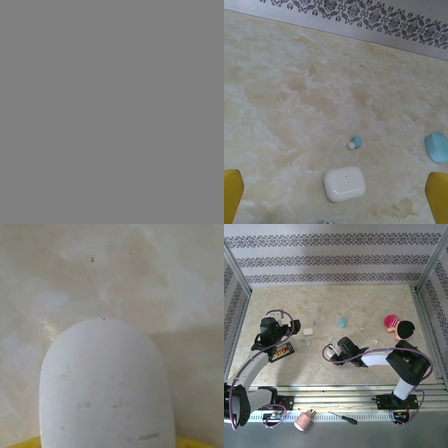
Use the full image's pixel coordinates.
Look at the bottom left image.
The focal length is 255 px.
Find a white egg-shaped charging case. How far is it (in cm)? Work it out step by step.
Position in the image: (107, 401)
Endpoints: (39, 411), (173, 411)
Span in the image = 173 - 39 = 134 px
Actual span ≈ 4.1 cm
Depth = focal length × actual span / span in the image = 255 × 4.1 / 134 = 7.8 cm
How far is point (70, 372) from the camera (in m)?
0.077
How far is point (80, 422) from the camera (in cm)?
7.4
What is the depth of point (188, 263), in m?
0.114
